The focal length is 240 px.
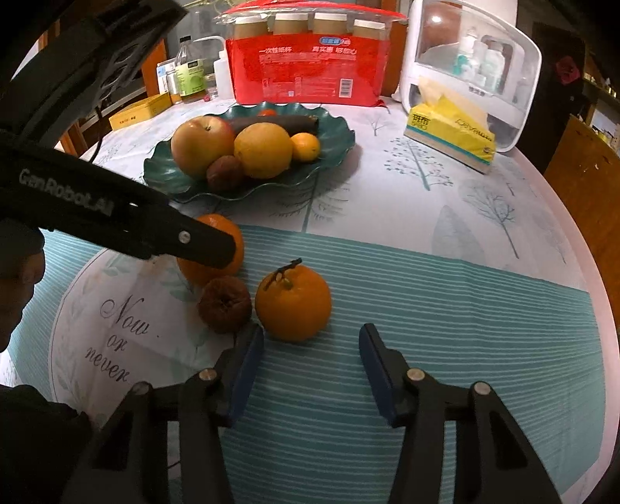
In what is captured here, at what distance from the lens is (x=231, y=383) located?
2.81 inches

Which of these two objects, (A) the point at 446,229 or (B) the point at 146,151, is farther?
(B) the point at 146,151

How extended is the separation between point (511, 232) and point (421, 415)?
0.784ft

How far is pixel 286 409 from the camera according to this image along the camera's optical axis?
0.10 meters

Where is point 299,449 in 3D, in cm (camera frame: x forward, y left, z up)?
(9.3, 0.6, -9.2)

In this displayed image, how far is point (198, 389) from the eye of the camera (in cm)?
6.5

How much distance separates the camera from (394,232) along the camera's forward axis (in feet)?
0.58

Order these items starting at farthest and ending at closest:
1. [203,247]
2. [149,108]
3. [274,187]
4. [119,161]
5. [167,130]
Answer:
[149,108]
[167,130]
[119,161]
[274,187]
[203,247]

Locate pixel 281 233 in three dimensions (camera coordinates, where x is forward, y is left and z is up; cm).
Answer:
(17.3, 2.2, 2.5)

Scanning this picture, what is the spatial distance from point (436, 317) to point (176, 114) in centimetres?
59.1

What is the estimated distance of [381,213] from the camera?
0.617ft

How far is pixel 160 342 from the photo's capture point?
0.399 feet

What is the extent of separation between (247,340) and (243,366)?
0.053 feet

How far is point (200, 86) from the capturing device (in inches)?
16.52

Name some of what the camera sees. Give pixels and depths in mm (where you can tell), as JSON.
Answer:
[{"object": "wrinkled brown fruit", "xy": [225, 304], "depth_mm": 113}, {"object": "yellow tissue box", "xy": [451, 137], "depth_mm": 245}, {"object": "dark green plate", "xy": [333, 132], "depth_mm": 250}, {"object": "stemmed tangerine", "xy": [292, 306], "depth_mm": 107}, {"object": "red carton", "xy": [305, 69], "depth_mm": 304}, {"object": "big tangerine", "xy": [233, 268]}]

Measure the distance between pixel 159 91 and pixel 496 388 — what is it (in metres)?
0.89

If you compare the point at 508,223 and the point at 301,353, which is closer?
the point at 301,353

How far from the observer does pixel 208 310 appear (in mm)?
112
